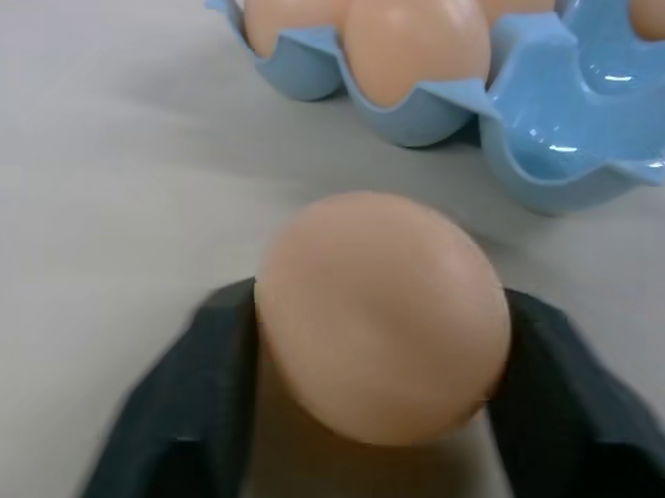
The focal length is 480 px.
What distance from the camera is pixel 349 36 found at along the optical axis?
0.440 feet

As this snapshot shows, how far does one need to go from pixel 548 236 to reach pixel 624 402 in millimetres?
75

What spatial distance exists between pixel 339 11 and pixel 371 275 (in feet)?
0.31

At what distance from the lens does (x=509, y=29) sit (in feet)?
0.45

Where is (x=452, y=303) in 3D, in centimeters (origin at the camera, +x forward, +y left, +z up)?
(7.7, -1.9, -0.9)

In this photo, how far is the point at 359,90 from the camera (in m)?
0.14

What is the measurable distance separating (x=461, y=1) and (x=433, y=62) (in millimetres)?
17

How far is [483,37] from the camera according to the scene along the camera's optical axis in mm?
127

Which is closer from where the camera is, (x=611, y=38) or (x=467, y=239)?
(x=467, y=239)

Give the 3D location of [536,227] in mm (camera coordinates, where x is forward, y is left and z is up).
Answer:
(135, -57, 6)

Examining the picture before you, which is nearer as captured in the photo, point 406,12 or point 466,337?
point 466,337

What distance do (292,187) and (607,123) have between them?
9.2 centimetres

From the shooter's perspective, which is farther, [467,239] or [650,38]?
[650,38]

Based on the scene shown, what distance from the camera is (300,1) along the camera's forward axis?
0.14 metres

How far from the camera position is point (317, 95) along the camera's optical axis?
0.16 metres

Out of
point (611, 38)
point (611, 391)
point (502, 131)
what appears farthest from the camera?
point (611, 38)

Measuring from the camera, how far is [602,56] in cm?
16.8

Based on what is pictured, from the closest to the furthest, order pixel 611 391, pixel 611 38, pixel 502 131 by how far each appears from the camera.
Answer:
pixel 611 391 → pixel 502 131 → pixel 611 38

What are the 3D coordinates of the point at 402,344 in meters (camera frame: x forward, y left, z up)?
(0.076, -0.011, -0.015)

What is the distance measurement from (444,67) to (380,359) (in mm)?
82

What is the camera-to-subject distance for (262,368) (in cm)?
8.9

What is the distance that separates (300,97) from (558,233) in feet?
0.30

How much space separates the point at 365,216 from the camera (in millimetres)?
87
